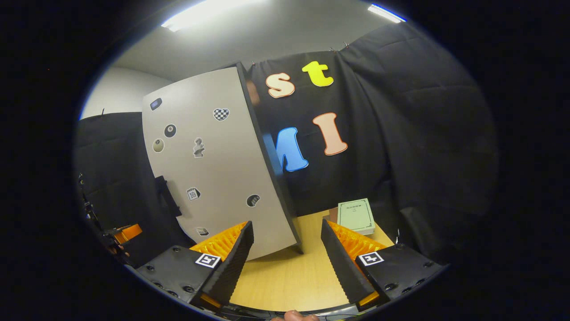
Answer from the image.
(1) What's the 3D distance point column 347, row 256 to point column 221, row 254 (centimeters)? Answer in a sentence.
Solution: Taking depth into account, point column 347, row 256 and point column 221, row 254 are 9.4 cm apart.
(2) Are the camera and point column 221, row 254 more than 20 cm apart? Write 1 for yes and 0 for no.
Solution: 0
(3) I need to know if point column 347, row 256 is closer than 3 cm to the camera. Write 1 for yes and 0 for no.
Solution: 0
(4) What's the camera depth reading for point column 383, row 251 (centimeters)? Answer in a sentence.
Solution: The image puts point column 383, row 251 at a depth of 6.5 cm.
